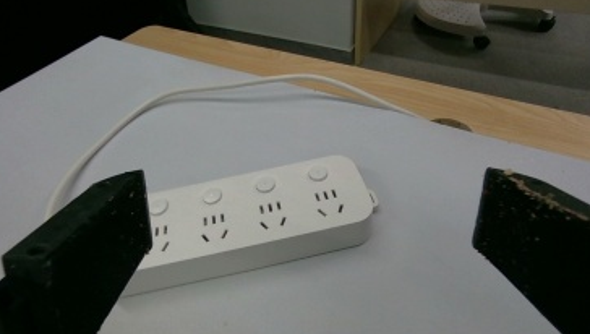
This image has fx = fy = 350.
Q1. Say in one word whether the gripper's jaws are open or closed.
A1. Open

Q2. What's farther from the viewpoint: point x=373, y=271 or point x=584, y=86?
A2. Point x=584, y=86

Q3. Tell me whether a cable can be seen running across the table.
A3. Yes, a white cable runs across the table.

Q4. Depth estimate for the strip at x=253, y=219, please. (Unit: cm)
A4. Roughly 25.2 centimeters

Q5. Would point x=359, y=164 be more than 80 centimeters from the camera in this shot? Reply YES or NO.
A5. NO

Q6. Quick one: depth of point x=120, y=86? (Unit: cm)
A6. Roughly 45.7 centimeters

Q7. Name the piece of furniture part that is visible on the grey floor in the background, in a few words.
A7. A wheeled chair base.

